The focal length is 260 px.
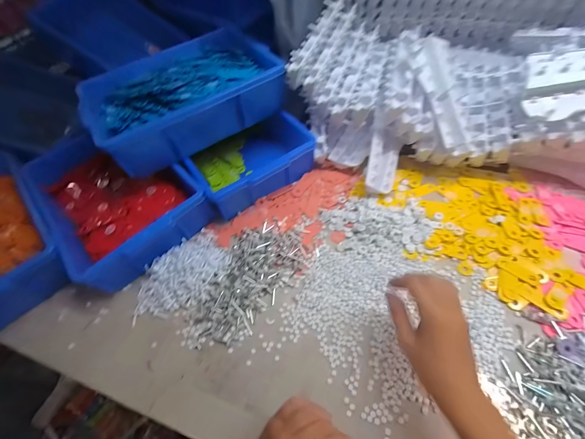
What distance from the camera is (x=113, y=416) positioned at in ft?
2.560

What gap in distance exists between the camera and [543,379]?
0.353 meters

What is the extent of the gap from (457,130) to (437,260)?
0.793 ft

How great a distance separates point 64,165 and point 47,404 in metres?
0.709

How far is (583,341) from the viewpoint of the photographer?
0.373m

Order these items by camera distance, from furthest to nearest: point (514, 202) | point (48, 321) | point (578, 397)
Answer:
point (514, 202) > point (48, 321) > point (578, 397)

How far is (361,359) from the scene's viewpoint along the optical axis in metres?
0.388

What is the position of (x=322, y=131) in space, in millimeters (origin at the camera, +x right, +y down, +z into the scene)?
(65, -190, 557)

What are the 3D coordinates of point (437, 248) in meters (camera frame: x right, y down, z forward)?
(0.263, 0.052, 0.465)

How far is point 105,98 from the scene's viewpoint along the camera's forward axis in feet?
1.749

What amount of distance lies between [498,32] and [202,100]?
0.700m

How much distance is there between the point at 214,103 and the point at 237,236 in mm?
251

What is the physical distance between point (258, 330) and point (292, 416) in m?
0.151

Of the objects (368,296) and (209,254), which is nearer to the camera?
(368,296)

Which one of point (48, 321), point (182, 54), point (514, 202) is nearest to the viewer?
point (48, 321)

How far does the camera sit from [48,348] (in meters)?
0.412

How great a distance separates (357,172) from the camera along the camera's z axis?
0.575 m

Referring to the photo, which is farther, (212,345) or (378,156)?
(378,156)

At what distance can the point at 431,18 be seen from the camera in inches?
24.38

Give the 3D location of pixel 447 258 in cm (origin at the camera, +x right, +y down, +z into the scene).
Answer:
(27.9, 7.1, 46.3)

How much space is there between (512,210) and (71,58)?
3.655 ft

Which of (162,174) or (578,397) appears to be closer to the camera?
(578,397)

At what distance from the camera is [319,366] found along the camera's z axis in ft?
1.264
